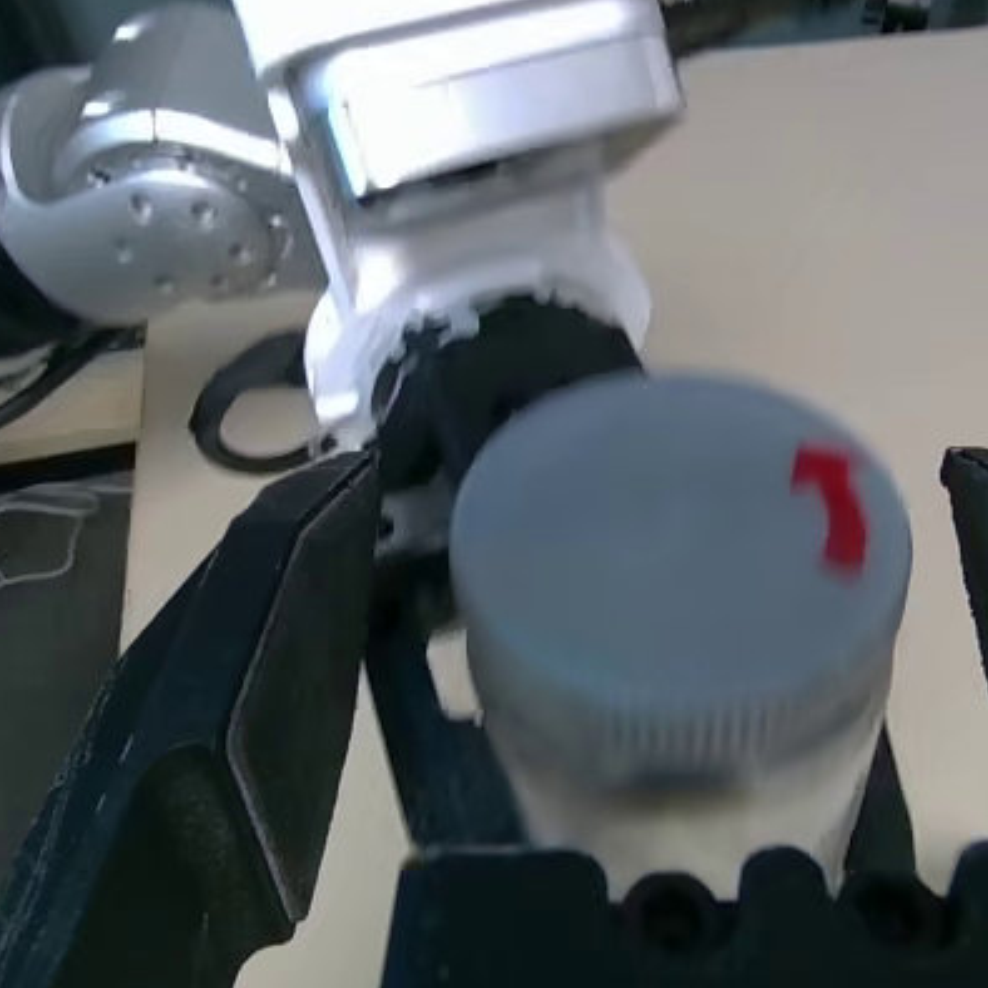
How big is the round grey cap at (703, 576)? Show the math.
Physical size ≈ 4.8 cm
Endpoints: (452, 576), (906, 576)
Apparent size = 906 - 452 = 454 px
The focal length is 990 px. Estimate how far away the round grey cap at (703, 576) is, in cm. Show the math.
Depth = focal length · physical size / apparent size = 990 · 4.8 / 454 = 10.5 cm
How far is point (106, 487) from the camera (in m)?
1.242
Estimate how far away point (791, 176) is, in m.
0.601
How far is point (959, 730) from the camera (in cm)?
34.1
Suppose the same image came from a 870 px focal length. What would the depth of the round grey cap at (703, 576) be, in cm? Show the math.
Depth = focal length · physical size / apparent size = 870 · 4.8 / 454 = 9.2 cm
